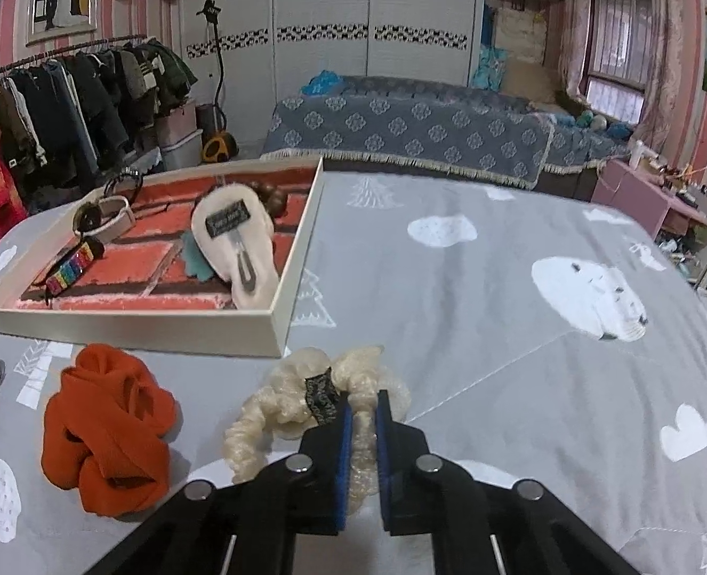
Prompt: Is the camera more than 0.2 meters away from the spot at (310, 162)?
A) No B) Yes
Response: B)

Prompt: What is the Euclidean distance between the spot at (331, 514) and the spot at (310, 162)?
A) 0.7 meters B) 0.3 meters
Response: B)

Prompt: Distance from camera to the spot at (174, 100): does it exceed 3 meters?
A) Yes B) No
Response: B)

